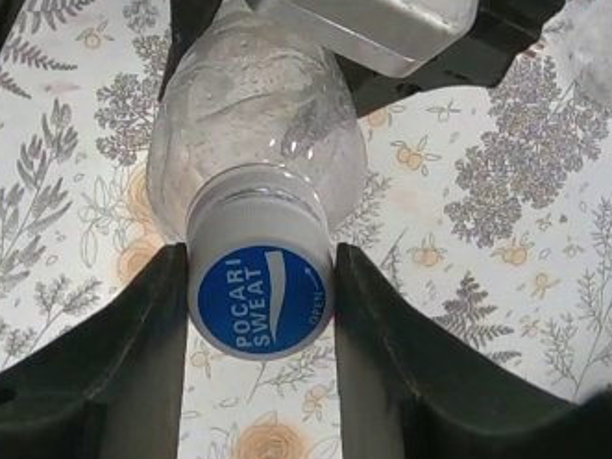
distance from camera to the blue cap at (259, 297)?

Roughly 14.4 cm

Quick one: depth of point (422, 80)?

Roughly 22.8 cm

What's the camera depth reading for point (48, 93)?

Roughly 36.5 cm

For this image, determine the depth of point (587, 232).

Roughly 47.2 cm

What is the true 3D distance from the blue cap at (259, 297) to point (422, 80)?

Roughly 11.3 cm

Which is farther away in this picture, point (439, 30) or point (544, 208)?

Point (544, 208)

